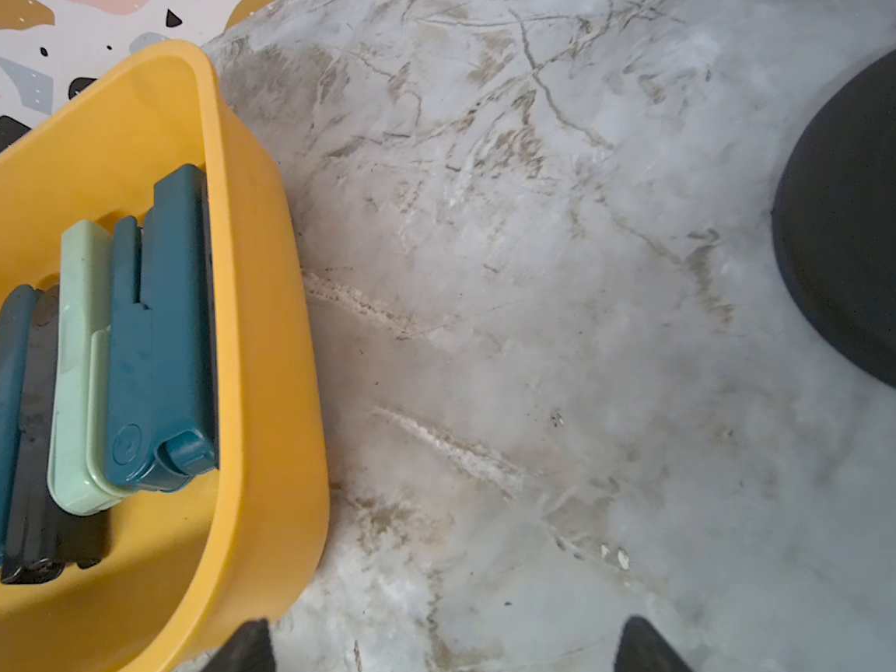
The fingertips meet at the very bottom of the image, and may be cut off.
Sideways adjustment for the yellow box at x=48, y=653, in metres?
Roughly 0.18 metres to the left.

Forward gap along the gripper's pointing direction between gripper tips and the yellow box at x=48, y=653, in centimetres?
Still 9 centimetres.

